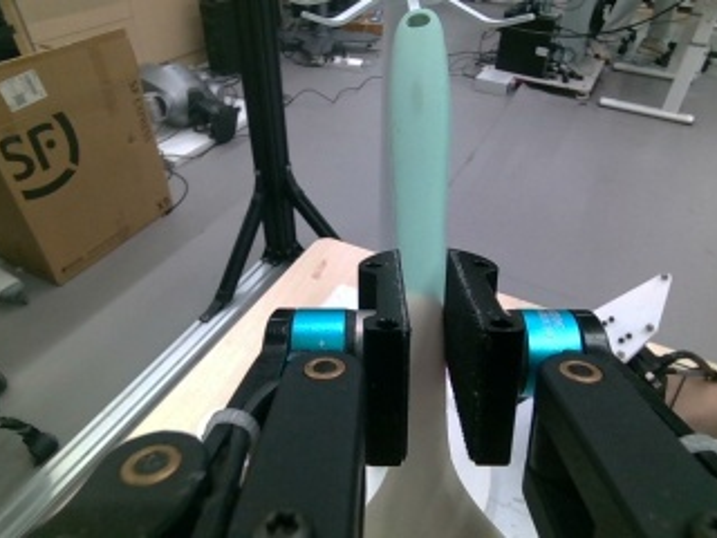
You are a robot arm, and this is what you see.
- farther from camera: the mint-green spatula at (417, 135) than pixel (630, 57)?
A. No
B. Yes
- A.
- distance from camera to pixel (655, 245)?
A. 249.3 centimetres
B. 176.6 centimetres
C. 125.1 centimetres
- B.
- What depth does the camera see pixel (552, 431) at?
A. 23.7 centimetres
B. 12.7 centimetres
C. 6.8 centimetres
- C.
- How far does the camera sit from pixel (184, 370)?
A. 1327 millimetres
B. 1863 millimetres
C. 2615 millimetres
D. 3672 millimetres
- A.
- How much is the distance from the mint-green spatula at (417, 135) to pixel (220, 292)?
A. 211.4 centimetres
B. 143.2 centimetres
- B.
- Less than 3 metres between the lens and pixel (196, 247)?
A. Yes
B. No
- A.
